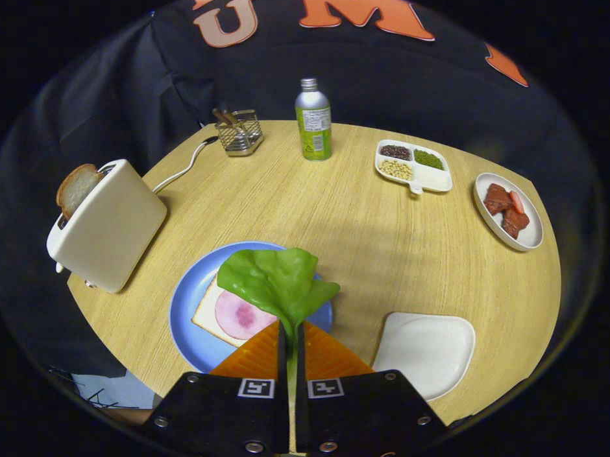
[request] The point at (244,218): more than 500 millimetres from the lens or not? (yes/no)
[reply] No.
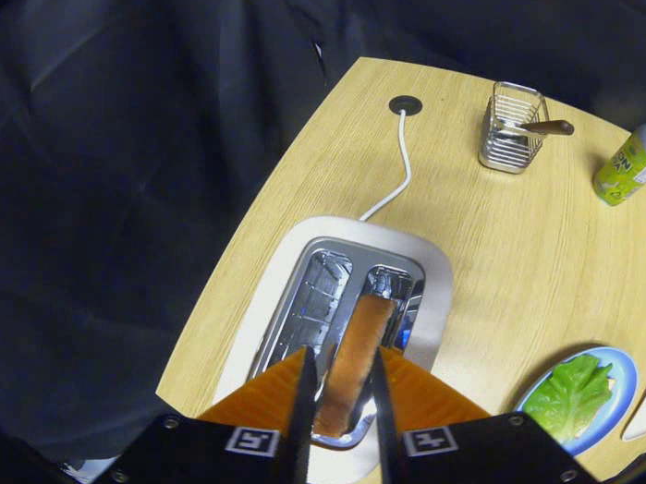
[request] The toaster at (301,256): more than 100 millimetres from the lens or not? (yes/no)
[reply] Yes.
